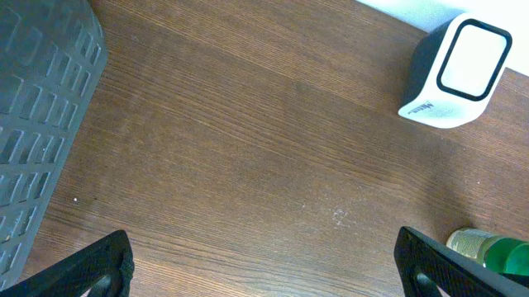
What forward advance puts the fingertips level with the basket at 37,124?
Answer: about 13.9 cm
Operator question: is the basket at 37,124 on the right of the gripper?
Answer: nope
